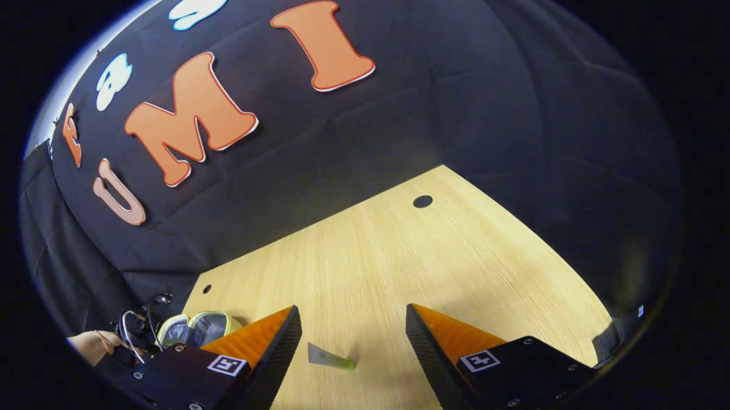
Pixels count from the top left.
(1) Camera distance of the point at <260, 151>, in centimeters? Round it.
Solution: 51 centimeters
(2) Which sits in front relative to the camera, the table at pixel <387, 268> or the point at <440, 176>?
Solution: The table at pixel <387, 268>
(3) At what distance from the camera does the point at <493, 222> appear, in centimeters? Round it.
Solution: 42 centimeters
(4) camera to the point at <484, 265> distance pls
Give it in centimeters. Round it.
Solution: 34 centimeters
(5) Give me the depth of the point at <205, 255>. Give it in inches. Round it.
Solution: 27 inches
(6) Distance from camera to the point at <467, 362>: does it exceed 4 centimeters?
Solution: Yes
